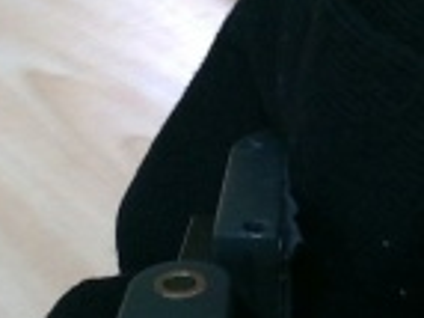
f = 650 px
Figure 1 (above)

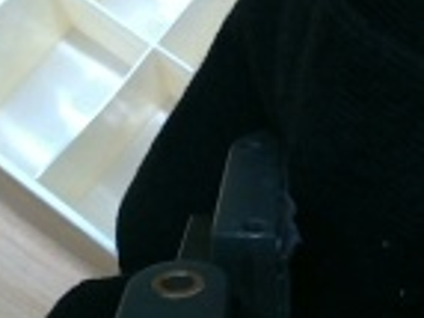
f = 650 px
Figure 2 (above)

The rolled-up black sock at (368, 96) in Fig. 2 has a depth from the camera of 7.5cm.
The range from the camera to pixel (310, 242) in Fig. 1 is 8.4cm.
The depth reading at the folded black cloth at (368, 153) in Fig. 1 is 7.7cm.
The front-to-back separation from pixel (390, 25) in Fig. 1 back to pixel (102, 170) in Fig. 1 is 17.9cm.
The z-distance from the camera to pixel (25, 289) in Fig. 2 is 27.2cm.
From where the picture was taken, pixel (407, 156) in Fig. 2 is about 7.4cm away.
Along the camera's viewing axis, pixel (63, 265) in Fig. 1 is 24.8cm out.
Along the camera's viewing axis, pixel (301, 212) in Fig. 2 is 8.5cm out.
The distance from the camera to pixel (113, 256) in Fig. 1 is 24.3cm.
